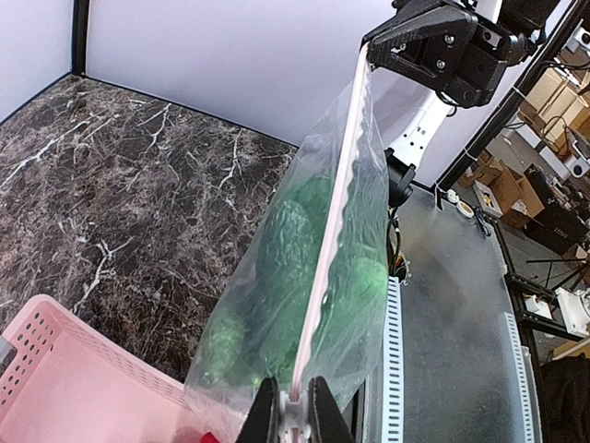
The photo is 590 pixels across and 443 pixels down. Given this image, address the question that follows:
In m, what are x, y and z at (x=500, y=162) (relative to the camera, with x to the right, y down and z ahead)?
(2.231, -0.627, 2.757)

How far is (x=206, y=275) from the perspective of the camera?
0.418 meters

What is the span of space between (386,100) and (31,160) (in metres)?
0.719

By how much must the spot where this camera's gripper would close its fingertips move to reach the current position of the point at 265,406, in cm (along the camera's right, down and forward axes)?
(-0.8, -0.6, -1.9)

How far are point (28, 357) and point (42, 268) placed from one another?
13.4 cm

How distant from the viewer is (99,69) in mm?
654

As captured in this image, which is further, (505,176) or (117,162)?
(505,176)

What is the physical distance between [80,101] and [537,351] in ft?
3.947

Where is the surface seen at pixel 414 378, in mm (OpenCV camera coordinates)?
(196, 240, 420)

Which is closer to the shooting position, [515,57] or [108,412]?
[515,57]

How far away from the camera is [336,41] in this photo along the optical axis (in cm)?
56.3

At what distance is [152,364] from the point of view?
319 millimetres

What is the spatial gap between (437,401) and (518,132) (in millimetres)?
608

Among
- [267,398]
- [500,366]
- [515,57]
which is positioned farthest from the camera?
[500,366]

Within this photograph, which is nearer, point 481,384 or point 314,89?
point 481,384

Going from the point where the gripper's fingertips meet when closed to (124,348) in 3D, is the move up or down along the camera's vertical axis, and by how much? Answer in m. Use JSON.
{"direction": "down", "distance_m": 0.093}

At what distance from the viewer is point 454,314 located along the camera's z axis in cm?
53.6

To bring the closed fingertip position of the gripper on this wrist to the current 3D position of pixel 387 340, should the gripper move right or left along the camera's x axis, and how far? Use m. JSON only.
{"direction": "right", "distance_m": 0.153}

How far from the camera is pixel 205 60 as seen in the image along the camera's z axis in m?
0.624

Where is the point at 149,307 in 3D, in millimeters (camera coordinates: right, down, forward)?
(-172, 106, 361)

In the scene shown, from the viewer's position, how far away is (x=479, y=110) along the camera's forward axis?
0.607m

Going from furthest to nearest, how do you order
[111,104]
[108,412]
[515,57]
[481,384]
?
[111,104] → [481,384] → [108,412] → [515,57]

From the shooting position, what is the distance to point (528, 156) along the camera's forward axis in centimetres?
354.4

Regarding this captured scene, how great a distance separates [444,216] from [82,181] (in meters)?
0.792

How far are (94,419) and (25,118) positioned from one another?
0.565 meters

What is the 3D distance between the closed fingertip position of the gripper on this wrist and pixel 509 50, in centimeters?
23.7

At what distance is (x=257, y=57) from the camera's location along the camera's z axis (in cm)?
60.9
